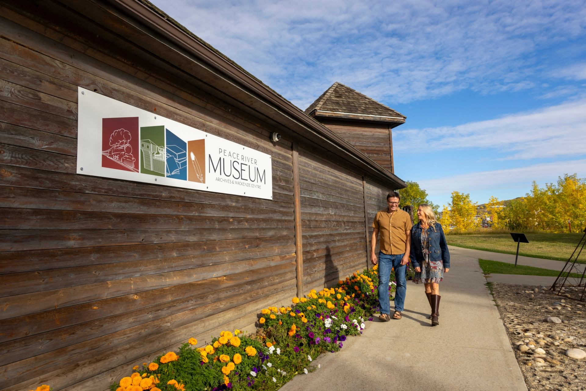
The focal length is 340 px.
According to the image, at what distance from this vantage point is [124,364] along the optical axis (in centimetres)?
270

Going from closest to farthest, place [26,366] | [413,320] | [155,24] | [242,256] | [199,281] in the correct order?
[26,366] < [155,24] < [199,281] < [242,256] < [413,320]

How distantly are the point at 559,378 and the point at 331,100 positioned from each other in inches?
449

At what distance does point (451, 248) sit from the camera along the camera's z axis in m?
22.5

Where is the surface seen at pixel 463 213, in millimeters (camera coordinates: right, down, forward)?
(23131, 2402, 46594)

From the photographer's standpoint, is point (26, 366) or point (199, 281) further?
point (199, 281)

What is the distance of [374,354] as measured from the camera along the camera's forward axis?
4.08 meters

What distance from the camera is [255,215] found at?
4574 mm

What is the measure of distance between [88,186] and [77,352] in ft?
3.86

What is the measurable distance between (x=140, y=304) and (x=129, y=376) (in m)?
0.55

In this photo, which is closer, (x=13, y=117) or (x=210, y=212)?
(x=13, y=117)

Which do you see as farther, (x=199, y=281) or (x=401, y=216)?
(x=401, y=216)

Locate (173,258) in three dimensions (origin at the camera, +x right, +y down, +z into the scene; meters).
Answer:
(-1.13, 0.59, 3.23)

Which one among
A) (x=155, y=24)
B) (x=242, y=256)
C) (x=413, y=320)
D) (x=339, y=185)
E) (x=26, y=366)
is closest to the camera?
(x=26, y=366)

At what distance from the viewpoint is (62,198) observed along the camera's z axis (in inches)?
93.9

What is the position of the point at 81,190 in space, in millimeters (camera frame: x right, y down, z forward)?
(-1546, -33, 2508)

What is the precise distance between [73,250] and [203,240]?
134cm

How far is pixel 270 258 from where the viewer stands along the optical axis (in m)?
4.85

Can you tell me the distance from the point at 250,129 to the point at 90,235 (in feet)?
8.56

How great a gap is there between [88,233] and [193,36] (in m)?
1.91

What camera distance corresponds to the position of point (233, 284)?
159 inches

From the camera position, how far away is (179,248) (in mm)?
3312

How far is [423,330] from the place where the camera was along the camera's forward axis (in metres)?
4.93
